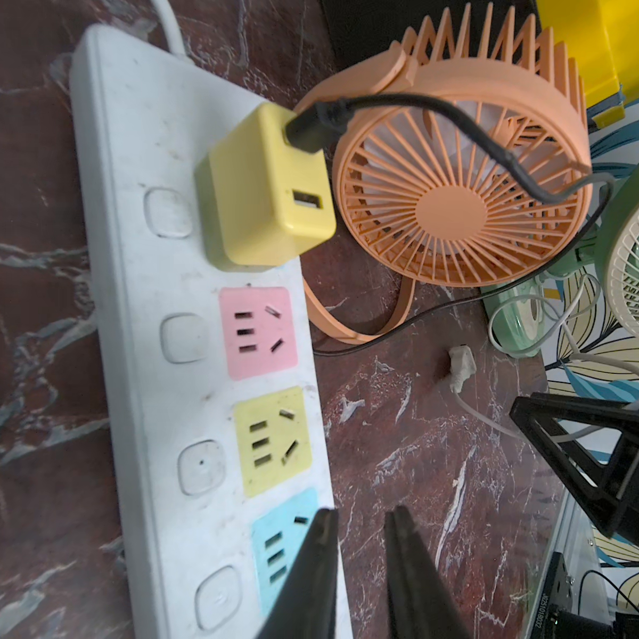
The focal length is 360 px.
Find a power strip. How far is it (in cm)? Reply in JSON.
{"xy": [199, 456], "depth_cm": 12.4}
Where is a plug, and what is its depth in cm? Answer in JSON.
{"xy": [263, 182], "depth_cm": 11.0}
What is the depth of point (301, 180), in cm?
11.5
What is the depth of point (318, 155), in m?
0.12
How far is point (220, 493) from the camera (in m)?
0.13
